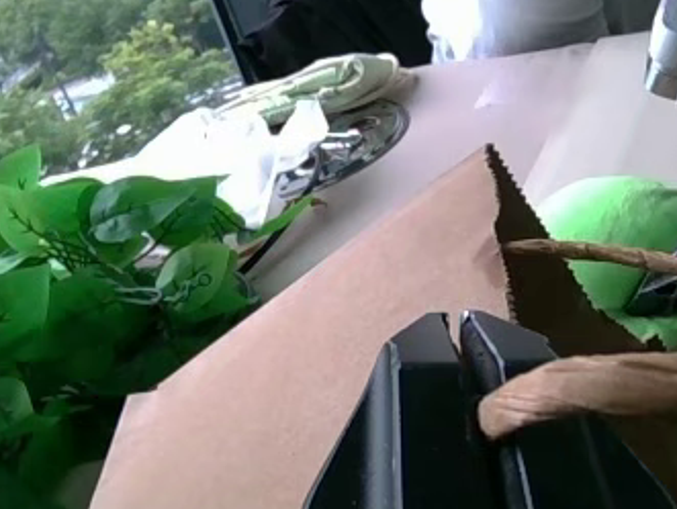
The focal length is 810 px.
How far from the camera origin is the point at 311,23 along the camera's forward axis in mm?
964

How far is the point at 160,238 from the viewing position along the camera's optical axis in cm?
46.1

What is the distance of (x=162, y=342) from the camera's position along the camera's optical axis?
1.436 ft

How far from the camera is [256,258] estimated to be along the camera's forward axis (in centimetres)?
54.1

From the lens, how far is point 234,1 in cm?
111.2

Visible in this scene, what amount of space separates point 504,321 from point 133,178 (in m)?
0.401

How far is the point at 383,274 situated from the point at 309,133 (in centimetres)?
48.5

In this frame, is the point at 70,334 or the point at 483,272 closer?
the point at 483,272

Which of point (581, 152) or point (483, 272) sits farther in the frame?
point (581, 152)

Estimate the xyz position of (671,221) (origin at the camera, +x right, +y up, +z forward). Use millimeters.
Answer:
(136, 13, 322)

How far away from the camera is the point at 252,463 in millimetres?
152

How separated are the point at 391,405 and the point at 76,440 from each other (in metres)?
0.375

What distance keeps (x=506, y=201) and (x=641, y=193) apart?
21.7 cm

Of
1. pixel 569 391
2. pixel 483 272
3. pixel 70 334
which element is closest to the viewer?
pixel 569 391

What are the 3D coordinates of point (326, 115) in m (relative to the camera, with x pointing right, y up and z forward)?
(-0.010, 0.124, 0.736)

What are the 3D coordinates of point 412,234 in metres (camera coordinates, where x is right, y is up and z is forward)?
(0.015, 0.004, 0.159)

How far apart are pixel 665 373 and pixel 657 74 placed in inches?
10.66

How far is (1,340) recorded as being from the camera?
388 millimetres

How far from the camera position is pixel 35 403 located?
1.323 ft

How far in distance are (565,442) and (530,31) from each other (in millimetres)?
798

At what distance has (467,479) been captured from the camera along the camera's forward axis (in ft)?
0.203

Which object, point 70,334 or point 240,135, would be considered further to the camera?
point 240,135

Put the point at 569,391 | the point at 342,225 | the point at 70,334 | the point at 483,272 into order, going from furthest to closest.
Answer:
the point at 342,225 → the point at 70,334 → the point at 483,272 → the point at 569,391
